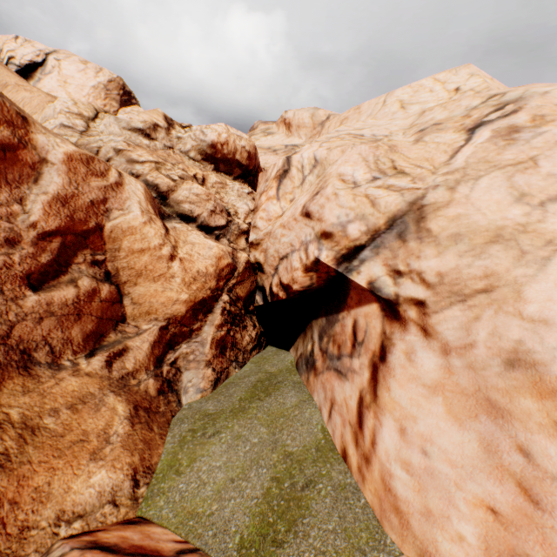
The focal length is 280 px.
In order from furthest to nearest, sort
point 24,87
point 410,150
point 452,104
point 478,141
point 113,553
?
point 24,87, point 452,104, point 410,150, point 478,141, point 113,553

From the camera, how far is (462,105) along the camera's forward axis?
8.98 metres

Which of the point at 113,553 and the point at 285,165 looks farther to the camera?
the point at 285,165

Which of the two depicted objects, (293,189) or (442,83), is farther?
(442,83)

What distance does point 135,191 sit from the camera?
7.74 meters

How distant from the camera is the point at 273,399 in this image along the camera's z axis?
9.40 meters

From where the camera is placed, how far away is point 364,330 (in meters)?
6.92

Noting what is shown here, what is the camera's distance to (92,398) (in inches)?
269

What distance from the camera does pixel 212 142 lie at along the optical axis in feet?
38.2

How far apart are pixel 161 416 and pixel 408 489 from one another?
699 centimetres

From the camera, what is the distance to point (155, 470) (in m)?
7.30

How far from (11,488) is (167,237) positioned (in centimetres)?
612

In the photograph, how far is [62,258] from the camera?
673 cm

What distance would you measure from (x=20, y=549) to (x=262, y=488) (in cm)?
432

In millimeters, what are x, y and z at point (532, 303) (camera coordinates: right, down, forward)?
(3686, 360, 4047)

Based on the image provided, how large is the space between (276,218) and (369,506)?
8.79 metres

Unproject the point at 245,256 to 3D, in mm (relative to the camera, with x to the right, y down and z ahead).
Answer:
(-1233, -839, 10523)

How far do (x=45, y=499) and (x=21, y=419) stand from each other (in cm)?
155

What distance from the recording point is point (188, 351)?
9.90 meters

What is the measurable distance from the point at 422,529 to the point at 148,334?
792 centimetres

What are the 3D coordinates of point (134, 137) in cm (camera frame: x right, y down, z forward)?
(-551, -538, 1066)

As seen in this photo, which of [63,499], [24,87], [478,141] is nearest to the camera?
[63,499]

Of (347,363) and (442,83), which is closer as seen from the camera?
(347,363)
